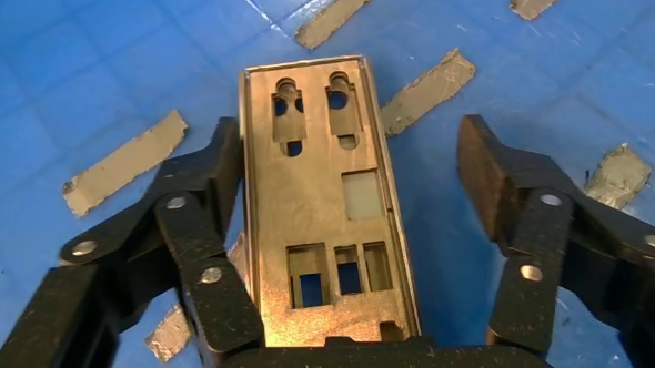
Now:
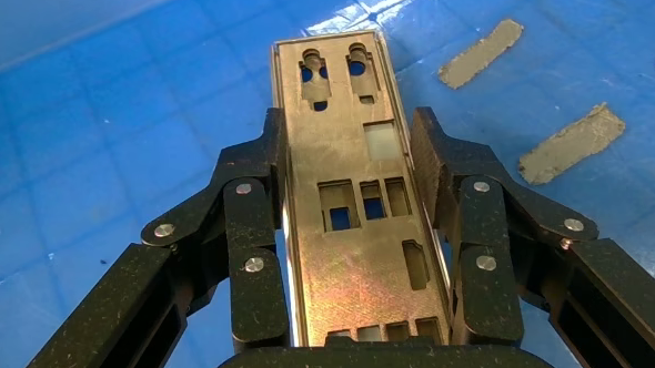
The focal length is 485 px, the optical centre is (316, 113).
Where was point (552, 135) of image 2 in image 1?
[405, 86]
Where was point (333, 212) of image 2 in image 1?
moved
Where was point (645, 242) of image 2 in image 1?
hidden
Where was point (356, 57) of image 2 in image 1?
moved
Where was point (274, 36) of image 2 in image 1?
[130, 14]
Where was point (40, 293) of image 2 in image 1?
out of view
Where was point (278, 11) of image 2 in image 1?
out of view
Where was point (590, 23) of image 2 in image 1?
out of view
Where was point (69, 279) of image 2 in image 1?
out of view
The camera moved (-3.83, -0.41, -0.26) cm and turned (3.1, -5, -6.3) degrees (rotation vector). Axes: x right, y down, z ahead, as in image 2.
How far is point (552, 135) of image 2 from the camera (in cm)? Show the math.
Same point in image 1: (405, 86)
Lens distortion: small
With the camera's turn undone = (405, 86) rotated by (-3.1, 5, 6.3) degrees = (450, 124)
Shift in x = 450 − 552 = -102 px
Pixels from centre = 450 − 316 = 134 px
Depth = (focal length × move right − pixels from centre × move ahead) / shift = (485 × (-3.83) − 134 × (-0.26)) / (-102) = (-1857.55 − (-34.84)) / (-102) = -1822.71 / (-102) = 17.9 cm
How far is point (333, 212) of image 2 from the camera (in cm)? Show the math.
Same point in image 1: it moved, so can't triangulate
Depth ≈ 15.6 cm
